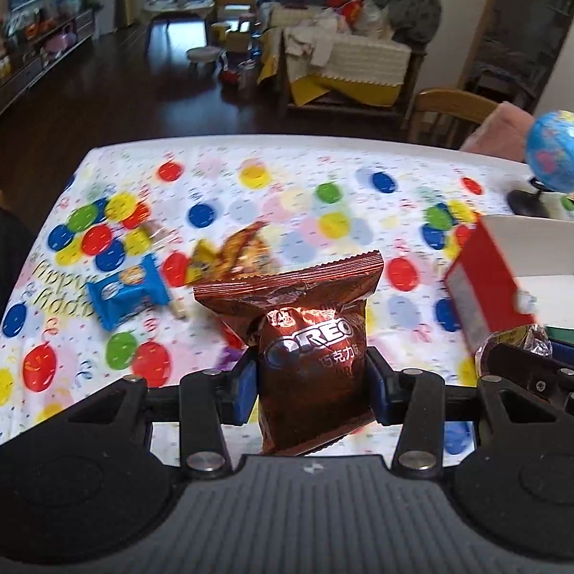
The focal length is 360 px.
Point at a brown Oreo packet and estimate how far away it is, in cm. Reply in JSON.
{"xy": [306, 347], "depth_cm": 12.9}
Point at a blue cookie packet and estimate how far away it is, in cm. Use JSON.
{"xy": [130, 292], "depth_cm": 32.0}
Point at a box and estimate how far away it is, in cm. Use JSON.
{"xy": [475, 285], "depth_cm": 36.7}
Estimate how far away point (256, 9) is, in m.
3.25
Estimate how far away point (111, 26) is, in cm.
317.2
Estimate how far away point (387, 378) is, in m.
0.11
